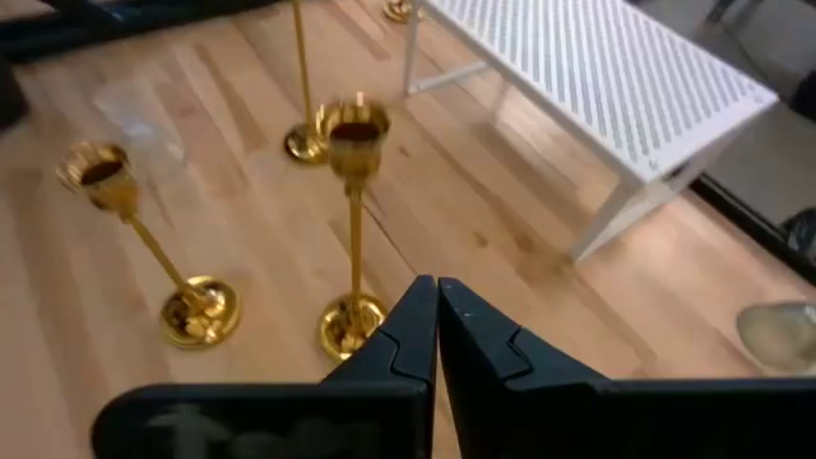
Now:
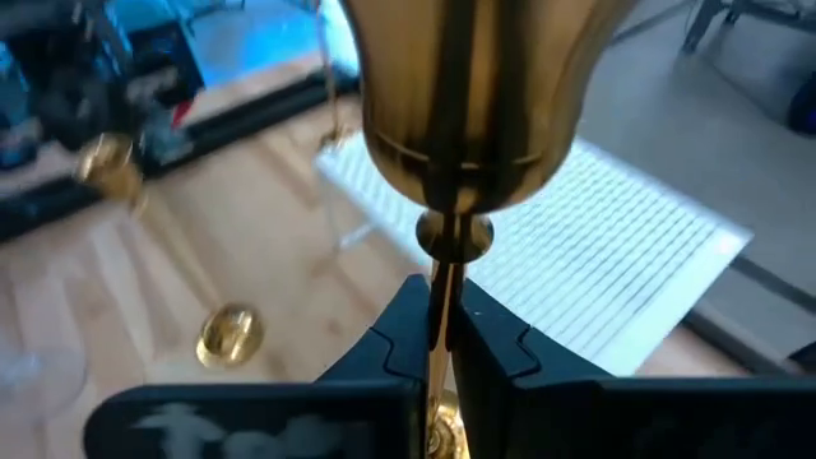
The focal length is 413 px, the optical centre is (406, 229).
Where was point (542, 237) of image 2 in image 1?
[613, 73]
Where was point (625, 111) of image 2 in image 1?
hidden
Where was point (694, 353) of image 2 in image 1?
[703, 212]
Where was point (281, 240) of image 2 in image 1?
[352, 80]
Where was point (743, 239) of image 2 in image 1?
[774, 96]
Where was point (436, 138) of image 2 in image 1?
out of view
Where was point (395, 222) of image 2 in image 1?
[490, 43]
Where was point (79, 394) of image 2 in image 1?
[182, 170]
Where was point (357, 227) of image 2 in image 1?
[425, 78]
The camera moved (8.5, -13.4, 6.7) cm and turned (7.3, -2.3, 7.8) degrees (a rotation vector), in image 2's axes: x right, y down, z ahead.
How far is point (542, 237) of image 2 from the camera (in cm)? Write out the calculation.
In image 1: (613, 73)
Lens distortion: small
With the camera's turn undone = (613, 73) rotated by (-7.3, 2.3, -7.8) degrees = (605, 101)
Shift in y = 101 - 237 = -136 px
Pixels from centre = 101 - 229 = -128 px
Depth = (focal length · move down - pixels from centre · move ahead) / shift = (413 · (-13.4) - (-128) · 6.7) / (-136) = (-5534.2 - (-857.6)) / (-136) = -4676.6 / (-136) = 34.4 cm
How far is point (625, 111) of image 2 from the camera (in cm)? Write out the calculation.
In image 1: hidden, so can't triangulate
Depth by eye ≈ 211.3 cm
